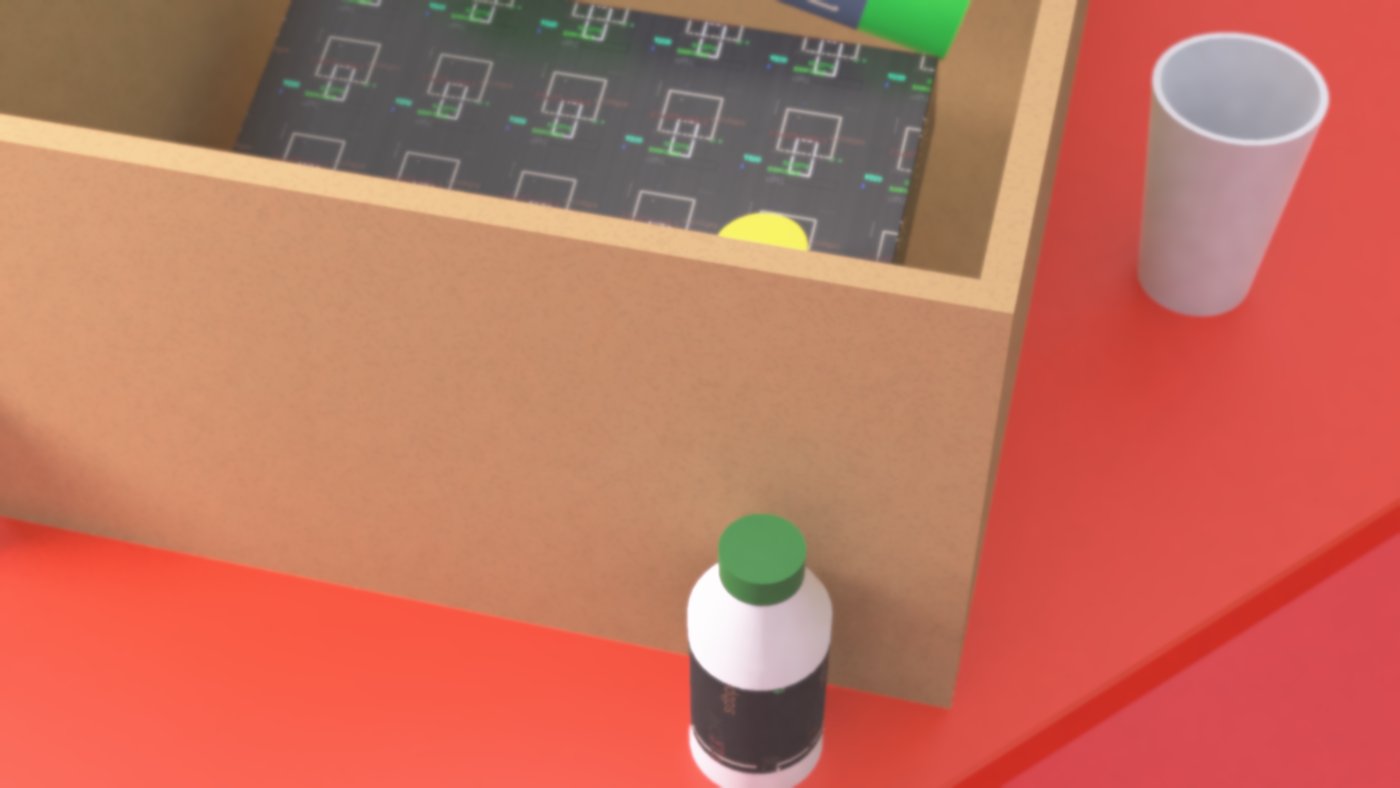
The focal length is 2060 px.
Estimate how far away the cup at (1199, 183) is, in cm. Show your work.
Actual size ≈ 12.4 cm
Edges: (1151, 296), (1262, 38)
Size in the image = √((1262 - 1151)² + (296 - 38)²) = 281 px
Depth = focal length × actual size / size in the image = 2060 × 12.4 / 281 = 90.9 cm
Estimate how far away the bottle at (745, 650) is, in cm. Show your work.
Actual size ≈ 4.9 cm
Edges: (689, 650), (829, 650)
Size in the image = 829 - 689 = 140 px
Depth = focal length × actual size / size in the image = 2060 × 4.9 / 140 = 72.1 cm
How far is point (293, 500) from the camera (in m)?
0.799
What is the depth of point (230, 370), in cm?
74.7
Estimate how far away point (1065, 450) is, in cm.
88.1
